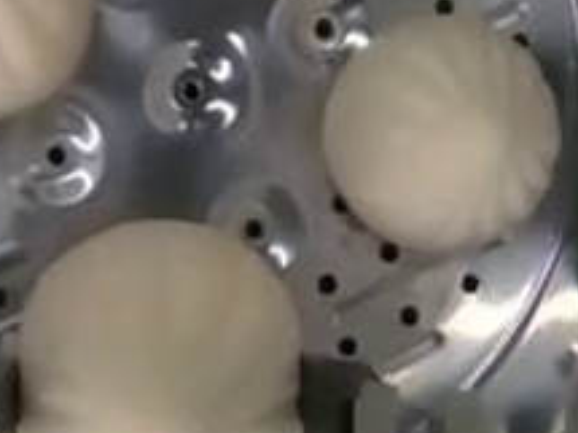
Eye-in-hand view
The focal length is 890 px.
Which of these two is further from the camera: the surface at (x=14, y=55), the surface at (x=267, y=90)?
surface at (x=267, y=90)

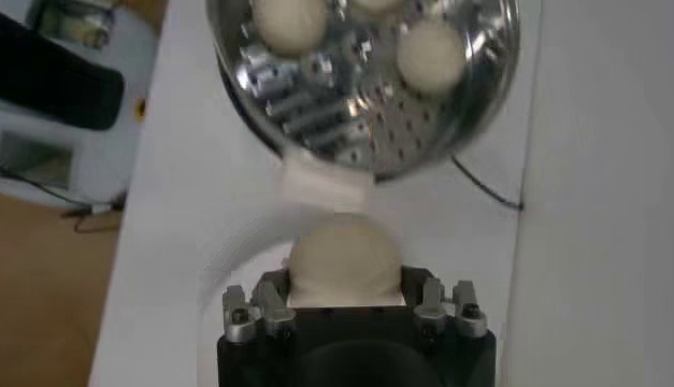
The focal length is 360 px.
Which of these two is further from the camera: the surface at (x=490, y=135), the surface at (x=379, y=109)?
surface at (x=490, y=135)

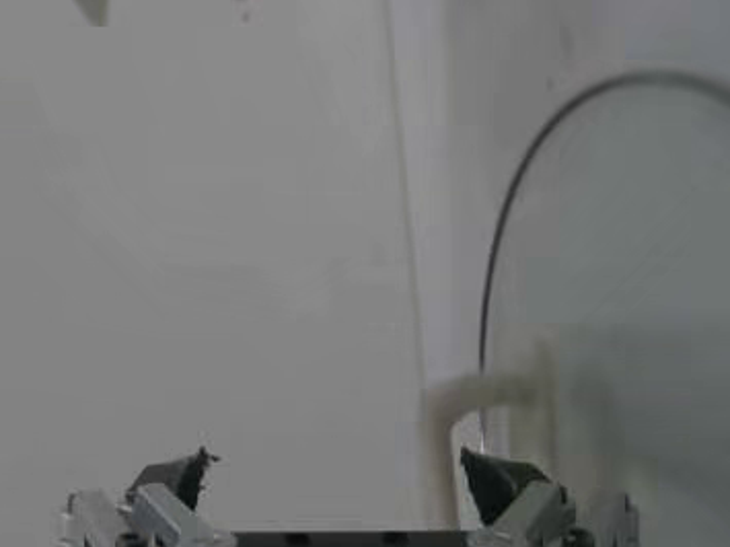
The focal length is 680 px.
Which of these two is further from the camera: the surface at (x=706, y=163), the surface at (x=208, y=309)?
surface at (x=208, y=309)

